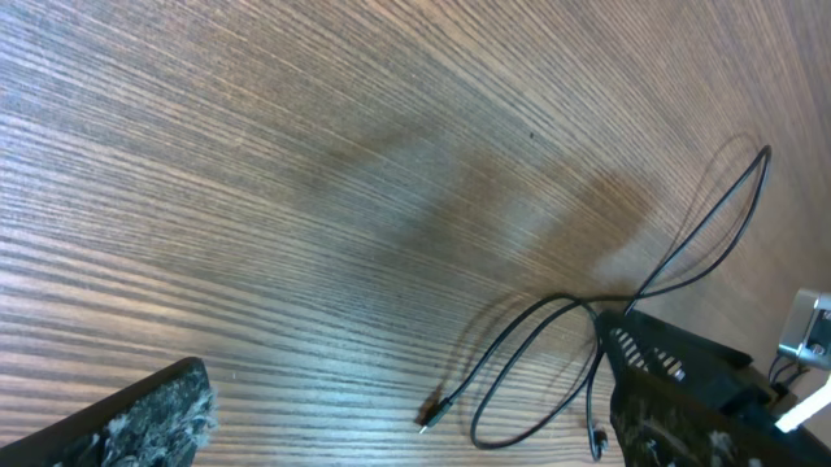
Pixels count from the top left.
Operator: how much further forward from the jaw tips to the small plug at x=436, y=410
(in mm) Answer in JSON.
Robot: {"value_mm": 119}
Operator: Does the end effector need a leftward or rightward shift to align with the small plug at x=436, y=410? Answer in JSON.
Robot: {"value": "right"}
